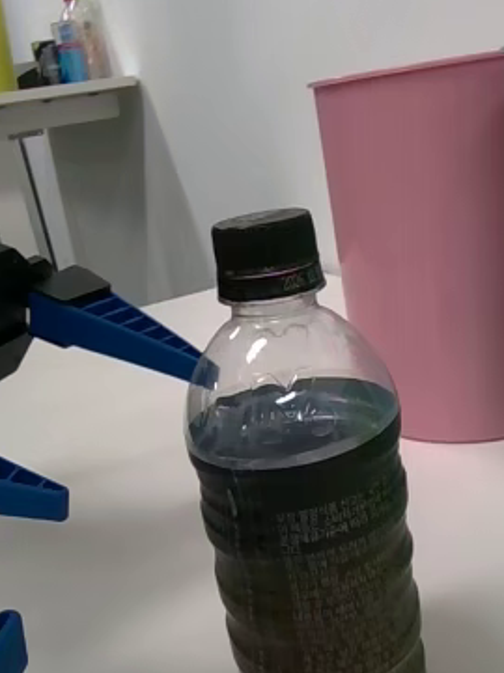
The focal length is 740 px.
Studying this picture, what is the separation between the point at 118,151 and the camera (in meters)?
1.861

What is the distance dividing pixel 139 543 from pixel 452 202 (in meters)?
0.255

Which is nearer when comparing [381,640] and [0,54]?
[381,640]

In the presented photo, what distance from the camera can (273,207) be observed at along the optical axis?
3.650 ft

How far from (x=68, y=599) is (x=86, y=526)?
2.79 inches

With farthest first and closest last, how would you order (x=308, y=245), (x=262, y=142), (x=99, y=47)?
(x=99, y=47) → (x=262, y=142) → (x=308, y=245)

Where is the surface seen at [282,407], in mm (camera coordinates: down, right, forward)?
(20, 9, 208)

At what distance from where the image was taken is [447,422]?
1.482 feet

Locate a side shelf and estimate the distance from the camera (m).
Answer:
(36, 103), 1.536 m

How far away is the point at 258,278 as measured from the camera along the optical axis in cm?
20.9

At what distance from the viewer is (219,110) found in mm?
1212

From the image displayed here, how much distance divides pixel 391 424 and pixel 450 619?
0.132 metres

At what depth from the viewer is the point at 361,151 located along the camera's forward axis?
1.391 ft

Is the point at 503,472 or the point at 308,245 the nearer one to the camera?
the point at 308,245

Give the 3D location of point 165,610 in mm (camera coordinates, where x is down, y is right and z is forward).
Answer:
(131, -42, 340)

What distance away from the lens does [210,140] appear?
4.202ft

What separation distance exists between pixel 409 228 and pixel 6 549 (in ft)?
0.971

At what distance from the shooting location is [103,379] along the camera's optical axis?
69.7 centimetres
